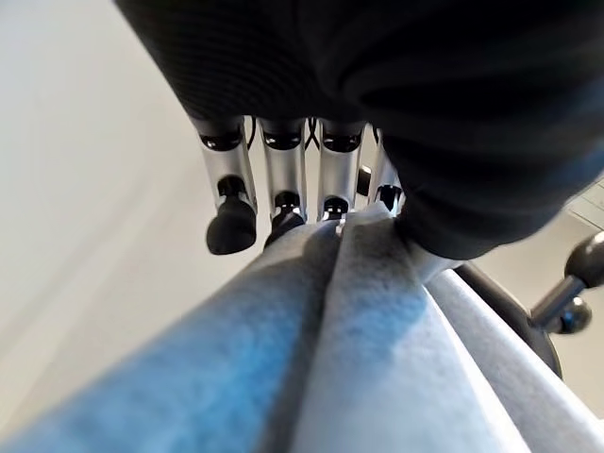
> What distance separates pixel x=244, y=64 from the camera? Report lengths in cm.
The depth is 7.2 cm.
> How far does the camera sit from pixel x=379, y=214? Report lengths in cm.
About 10.5 cm from the camera.
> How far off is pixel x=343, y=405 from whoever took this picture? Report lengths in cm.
Roughly 5.3 cm from the viewpoint.
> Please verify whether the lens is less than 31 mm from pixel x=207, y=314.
Nope
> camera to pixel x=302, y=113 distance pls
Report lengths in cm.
Pixel x=302, y=113 sits about 8.8 cm away.
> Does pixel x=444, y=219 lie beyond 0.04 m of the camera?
Yep
